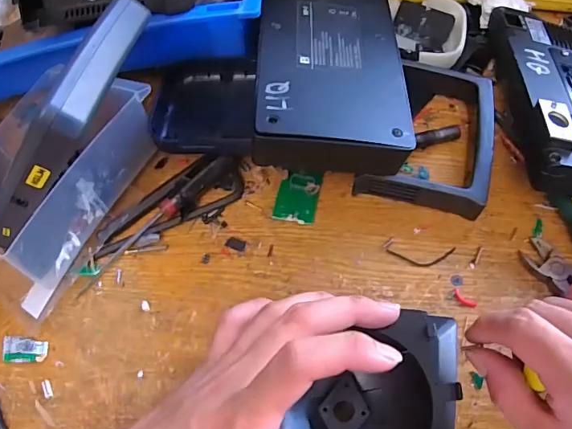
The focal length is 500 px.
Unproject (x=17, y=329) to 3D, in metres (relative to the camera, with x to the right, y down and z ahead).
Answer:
(-0.200, 0.074, 0.321)

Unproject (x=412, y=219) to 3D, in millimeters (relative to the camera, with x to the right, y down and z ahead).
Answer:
(86, 2, 333)

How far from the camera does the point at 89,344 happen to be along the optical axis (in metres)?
0.312

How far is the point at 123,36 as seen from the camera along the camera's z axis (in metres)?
0.256

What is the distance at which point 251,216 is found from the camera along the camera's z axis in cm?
34.3

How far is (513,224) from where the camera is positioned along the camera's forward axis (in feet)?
1.073

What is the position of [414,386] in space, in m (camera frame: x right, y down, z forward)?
(0.068, 0.089, 0.242)

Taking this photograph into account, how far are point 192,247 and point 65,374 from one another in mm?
125

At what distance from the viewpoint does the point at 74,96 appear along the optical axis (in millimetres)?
221

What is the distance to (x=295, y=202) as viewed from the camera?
34.1cm

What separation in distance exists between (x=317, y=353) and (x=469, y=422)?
136 millimetres

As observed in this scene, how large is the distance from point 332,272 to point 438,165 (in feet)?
0.377

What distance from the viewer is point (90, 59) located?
234 mm

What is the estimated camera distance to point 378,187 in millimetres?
327

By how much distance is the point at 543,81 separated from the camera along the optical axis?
322mm
